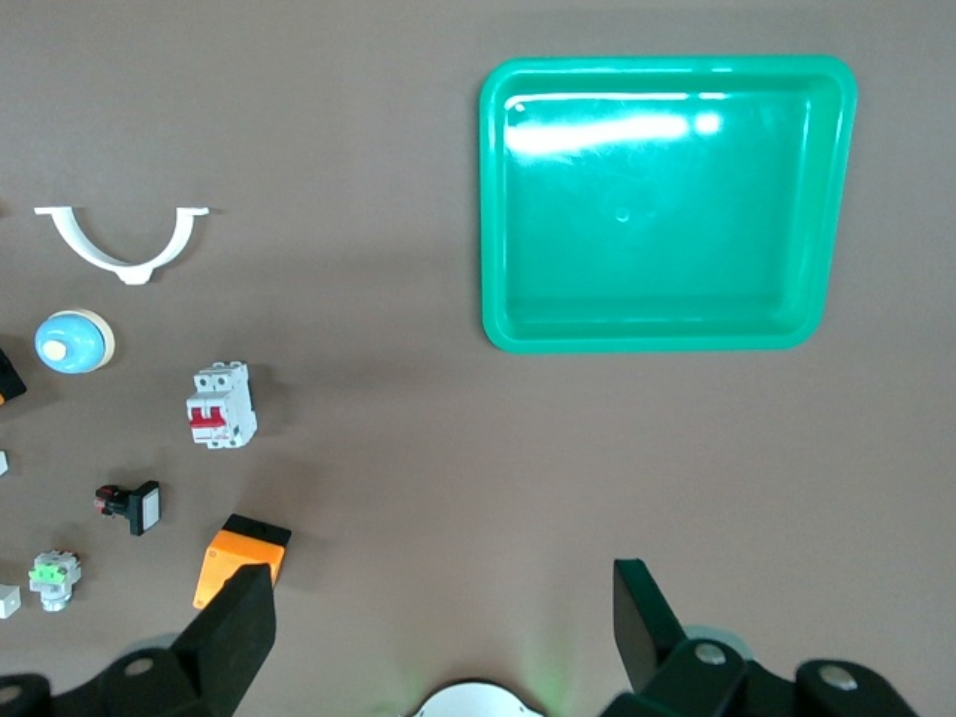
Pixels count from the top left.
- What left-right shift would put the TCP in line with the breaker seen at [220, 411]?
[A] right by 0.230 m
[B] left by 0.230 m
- B
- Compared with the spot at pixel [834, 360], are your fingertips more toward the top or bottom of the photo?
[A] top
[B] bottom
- B
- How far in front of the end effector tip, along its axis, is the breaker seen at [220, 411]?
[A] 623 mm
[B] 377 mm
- B
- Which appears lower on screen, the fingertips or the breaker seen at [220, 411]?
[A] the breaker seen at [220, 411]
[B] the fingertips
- B
